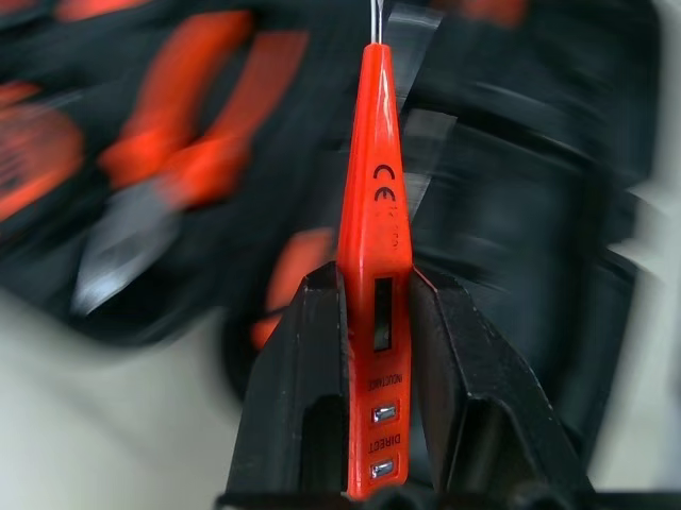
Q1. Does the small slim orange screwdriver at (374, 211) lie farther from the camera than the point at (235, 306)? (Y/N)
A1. N

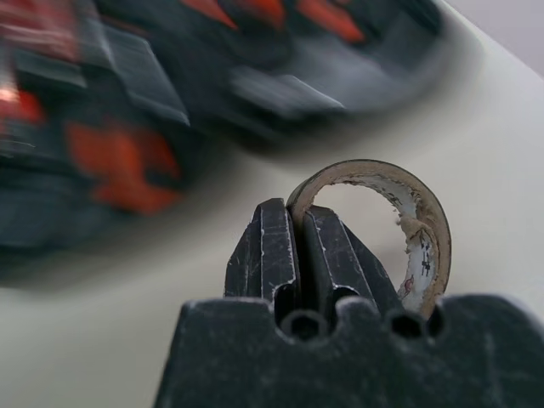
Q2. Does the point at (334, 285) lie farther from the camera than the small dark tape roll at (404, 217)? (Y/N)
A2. N

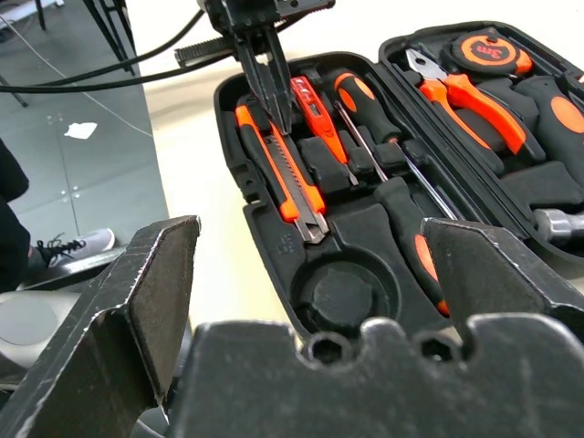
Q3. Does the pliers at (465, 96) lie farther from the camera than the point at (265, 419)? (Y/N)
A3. Y

